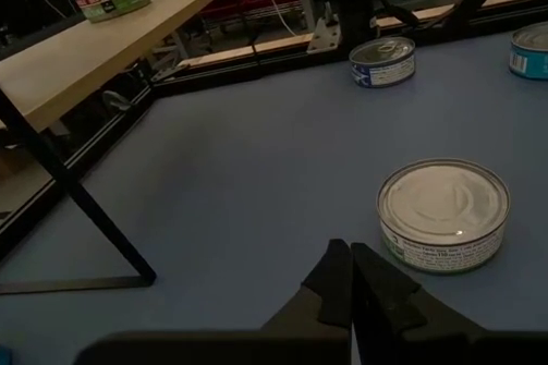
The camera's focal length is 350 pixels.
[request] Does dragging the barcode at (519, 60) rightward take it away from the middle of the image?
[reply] Yes
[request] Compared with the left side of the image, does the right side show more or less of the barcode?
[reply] More
